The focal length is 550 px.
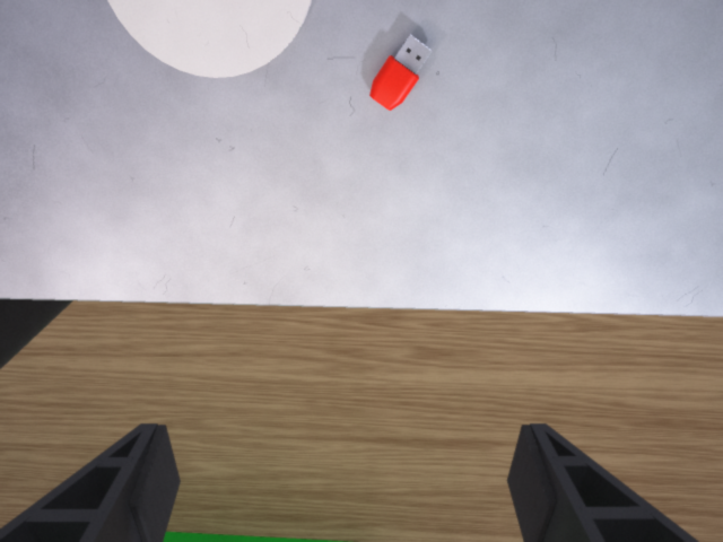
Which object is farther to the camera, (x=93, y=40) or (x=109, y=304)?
(x=109, y=304)

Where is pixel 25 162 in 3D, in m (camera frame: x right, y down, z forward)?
(-0.174, -0.056, 0.285)

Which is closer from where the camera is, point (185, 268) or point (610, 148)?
point (610, 148)

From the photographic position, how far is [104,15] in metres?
0.250

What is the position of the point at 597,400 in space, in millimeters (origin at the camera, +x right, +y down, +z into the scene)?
(590, 324, 1379)

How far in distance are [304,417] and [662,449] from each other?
0.943 m

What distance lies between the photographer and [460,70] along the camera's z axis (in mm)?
250

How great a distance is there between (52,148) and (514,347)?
3.919 feet

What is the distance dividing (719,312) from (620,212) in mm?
84

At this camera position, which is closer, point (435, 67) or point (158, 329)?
point (435, 67)

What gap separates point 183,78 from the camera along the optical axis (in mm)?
260

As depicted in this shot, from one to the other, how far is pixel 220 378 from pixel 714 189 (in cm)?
132.3

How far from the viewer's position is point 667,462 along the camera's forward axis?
57.31 inches

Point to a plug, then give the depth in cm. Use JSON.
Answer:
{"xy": [399, 73], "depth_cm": 24.3}

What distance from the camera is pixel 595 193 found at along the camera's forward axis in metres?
0.272

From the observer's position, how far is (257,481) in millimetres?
1597

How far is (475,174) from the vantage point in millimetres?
272

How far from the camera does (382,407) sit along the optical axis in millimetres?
1438
